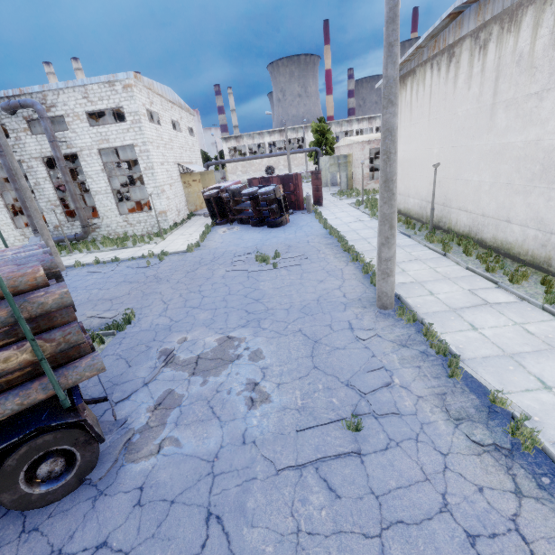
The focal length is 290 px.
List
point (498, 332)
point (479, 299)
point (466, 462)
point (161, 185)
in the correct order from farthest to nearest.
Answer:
point (161, 185) → point (479, 299) → point (498, 332) → point (466, 462)

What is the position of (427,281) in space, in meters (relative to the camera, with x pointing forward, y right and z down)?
(9.89, 5.10, 0.13)

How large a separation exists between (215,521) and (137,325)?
696 cm

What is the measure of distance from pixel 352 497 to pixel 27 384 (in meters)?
4.64

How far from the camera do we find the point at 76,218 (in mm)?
34802

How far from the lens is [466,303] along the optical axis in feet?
27.0

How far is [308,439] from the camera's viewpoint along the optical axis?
15.9ft

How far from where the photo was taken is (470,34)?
11.4 m

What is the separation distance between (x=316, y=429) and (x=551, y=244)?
9.49 meters

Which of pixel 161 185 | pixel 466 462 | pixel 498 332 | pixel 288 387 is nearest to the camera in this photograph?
pixel 466 462

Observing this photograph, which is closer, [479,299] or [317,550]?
[317,550]

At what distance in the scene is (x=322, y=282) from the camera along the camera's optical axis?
1081 cm

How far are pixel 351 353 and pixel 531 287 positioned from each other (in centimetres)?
626

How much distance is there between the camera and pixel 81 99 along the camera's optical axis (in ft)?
69.1

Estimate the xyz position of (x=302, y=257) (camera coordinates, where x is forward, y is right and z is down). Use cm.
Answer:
(1369, 119, -93)

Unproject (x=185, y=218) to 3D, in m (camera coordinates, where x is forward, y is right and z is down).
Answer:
(28.14, -8.99, -5.70)

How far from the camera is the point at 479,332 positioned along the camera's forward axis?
7.01 m

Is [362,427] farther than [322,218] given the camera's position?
No

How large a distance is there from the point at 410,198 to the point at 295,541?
18.2 metres

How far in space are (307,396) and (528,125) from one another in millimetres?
10931

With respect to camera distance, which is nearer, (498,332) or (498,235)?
(498,332)

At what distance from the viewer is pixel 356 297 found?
30.9 ft

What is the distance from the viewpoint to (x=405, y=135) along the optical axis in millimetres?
17479
